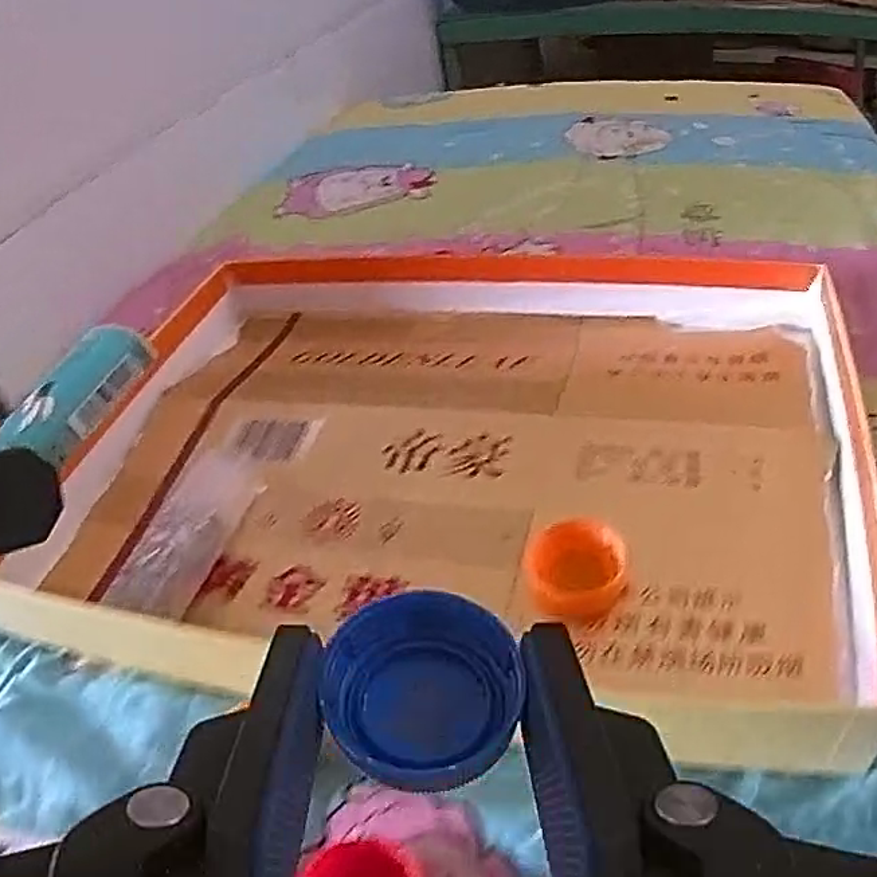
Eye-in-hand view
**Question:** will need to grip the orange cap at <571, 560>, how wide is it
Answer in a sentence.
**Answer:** It's about 3.2 cm across.

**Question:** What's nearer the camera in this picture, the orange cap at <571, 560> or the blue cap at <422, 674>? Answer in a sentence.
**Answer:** The nearer one is the blue cap.

